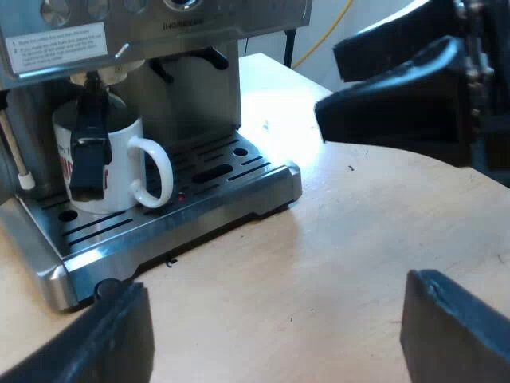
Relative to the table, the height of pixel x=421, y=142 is 274 mm.
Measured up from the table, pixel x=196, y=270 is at 0 mm.
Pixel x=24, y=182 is 88 mm above the table.
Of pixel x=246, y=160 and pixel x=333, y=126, pixel x=246, y=160 is lower.
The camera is 389 mm above the table.
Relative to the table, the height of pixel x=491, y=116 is 302 mm.
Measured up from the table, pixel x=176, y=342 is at 0 mm.
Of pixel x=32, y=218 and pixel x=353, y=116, pixel x=353, y=116 is higher.
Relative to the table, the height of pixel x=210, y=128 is 64 mm.
